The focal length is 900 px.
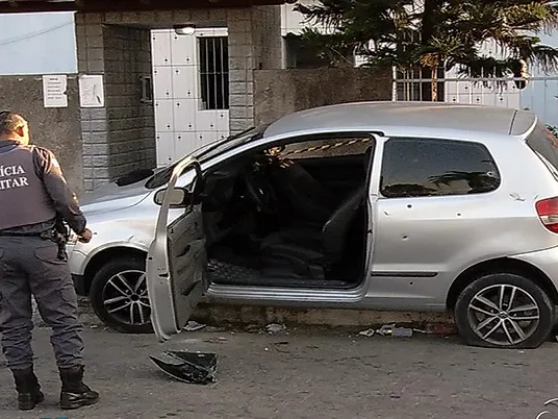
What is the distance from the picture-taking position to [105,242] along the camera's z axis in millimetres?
6744

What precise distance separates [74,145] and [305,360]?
4.40 metres

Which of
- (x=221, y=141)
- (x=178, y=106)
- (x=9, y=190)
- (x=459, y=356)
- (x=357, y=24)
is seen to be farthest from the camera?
(x=178, y=106)

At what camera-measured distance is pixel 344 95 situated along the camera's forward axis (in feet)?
30.0

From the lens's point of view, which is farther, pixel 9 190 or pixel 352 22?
pixel 352 22

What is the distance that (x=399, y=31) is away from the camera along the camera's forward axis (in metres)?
9.14

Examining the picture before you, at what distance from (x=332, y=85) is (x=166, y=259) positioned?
3955 mm

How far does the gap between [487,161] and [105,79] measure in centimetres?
464

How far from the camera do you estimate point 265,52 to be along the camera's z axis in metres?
9.68

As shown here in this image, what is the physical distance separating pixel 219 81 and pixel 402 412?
10.8m

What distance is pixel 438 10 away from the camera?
905 cm

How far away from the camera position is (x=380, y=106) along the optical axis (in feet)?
23.5

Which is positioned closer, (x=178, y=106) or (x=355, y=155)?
(x=355, y=155)

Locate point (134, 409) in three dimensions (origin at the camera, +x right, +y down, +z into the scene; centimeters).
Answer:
(-87, 121, 548)

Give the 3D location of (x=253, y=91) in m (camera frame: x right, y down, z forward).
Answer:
(-0.26, -1.21, 9.28)

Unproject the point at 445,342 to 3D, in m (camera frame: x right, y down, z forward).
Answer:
(1.23, 0.98, 6.70)

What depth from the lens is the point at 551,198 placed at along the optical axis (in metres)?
6.19

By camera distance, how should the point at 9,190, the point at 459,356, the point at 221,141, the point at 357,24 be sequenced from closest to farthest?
the point at 9,190 < the point at 459,356 < the point at 221,141 < the point at 357,24

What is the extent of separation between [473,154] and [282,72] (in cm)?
329

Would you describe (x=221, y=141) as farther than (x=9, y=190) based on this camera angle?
Yes

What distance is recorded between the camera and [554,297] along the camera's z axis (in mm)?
6306

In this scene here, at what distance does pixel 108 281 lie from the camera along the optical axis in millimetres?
6783

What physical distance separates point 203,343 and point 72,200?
1947 mm
